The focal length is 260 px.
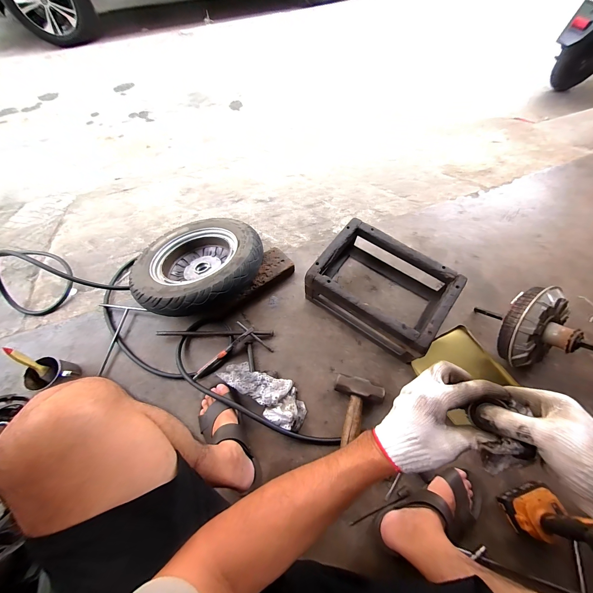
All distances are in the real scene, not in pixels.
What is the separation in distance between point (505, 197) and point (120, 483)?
1.442 metres

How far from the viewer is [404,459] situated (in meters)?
0.289

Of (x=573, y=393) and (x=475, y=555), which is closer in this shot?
(x=475, y=555)

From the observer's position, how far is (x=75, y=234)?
1.081 m

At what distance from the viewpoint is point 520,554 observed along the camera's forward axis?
0.555 meters

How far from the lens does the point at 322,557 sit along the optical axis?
54.2 centimetres

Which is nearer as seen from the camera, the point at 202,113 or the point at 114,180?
the point at 114,180

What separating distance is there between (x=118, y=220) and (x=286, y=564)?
4.164ft

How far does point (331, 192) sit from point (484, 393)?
3.320ft

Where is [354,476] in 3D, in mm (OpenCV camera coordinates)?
(66, 206, 291)

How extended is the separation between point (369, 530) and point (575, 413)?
534mm

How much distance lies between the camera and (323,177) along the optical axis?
119.7 cm

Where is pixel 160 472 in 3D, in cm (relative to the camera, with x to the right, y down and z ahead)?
(-16.1, 20.9, 30.3)

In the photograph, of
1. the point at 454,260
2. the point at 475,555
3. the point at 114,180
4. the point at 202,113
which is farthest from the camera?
the point at 202,113

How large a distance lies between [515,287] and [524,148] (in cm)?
96.4

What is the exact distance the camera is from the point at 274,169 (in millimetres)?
1309

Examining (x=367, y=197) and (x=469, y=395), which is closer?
(x=469, y=395)

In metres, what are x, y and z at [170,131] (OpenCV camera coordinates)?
(-0.842, -1.109, 1.712)

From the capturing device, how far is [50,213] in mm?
1248

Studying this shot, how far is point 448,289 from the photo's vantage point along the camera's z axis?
2.200ft

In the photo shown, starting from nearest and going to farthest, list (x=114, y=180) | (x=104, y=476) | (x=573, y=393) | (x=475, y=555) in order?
1. (x=104, y=476)
2. (x=475, y=555)
3. (x=573, y=393)
4. (x=114, y=180)

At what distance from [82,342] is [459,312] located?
1161 mm

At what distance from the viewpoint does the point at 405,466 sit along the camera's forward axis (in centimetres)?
29.0
